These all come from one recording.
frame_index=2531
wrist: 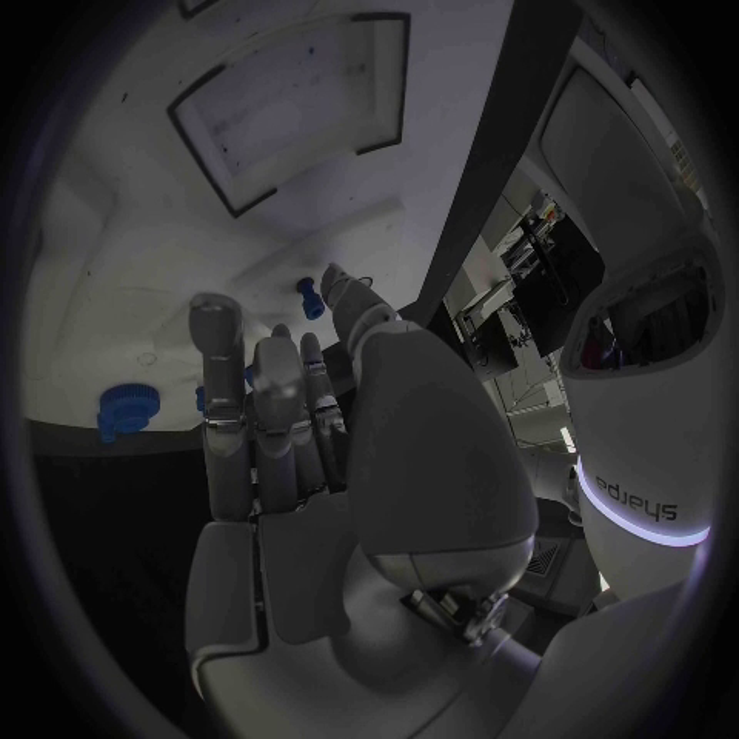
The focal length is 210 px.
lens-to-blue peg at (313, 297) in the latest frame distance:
12.2 cm
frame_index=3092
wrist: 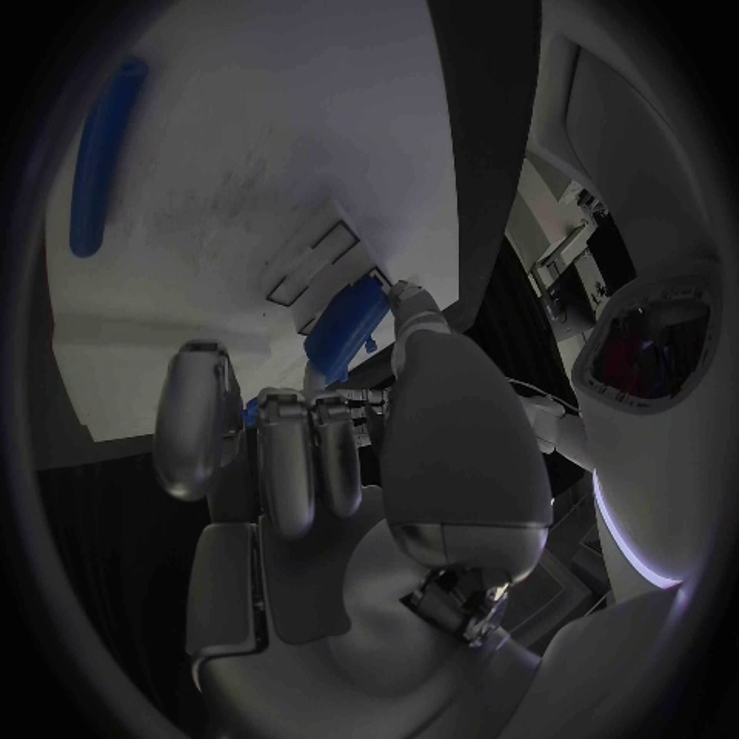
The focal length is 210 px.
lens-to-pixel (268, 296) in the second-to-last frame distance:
12.4 cm
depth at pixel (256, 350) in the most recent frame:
15.4 cm
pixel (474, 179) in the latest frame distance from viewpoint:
10.8 cm
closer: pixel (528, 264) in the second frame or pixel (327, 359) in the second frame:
Pixel (327, 359) in the second frame
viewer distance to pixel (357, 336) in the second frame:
12.8 cm
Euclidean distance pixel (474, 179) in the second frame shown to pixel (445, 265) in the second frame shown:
9.3 cm
